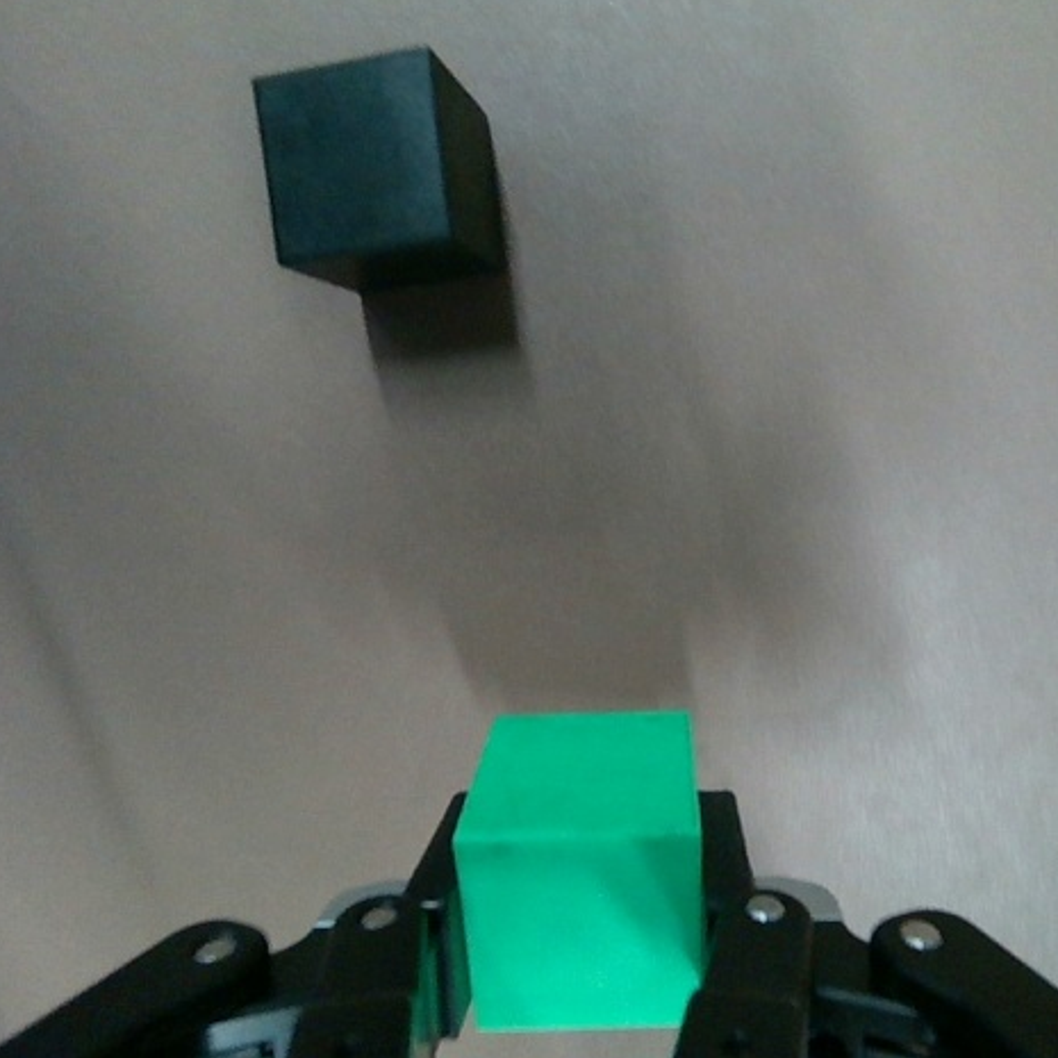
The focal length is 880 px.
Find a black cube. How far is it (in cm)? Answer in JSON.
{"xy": [376, 144], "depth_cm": 15.8}
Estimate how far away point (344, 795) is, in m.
0.210
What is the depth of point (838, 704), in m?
0.194
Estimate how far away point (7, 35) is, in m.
0.201
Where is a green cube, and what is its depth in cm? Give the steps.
Location: (579, 838)
Edge pixels: (459, 875), (700, 868)
Span in the image = sqrt((700 - 459)^2 + (875 - 868)^2) = 241 px
Real span ≈ 3.4 cm
Distance from the camera = focal length * real span / span in the image = 880 * 3.4 / 241 = 12.4 cm
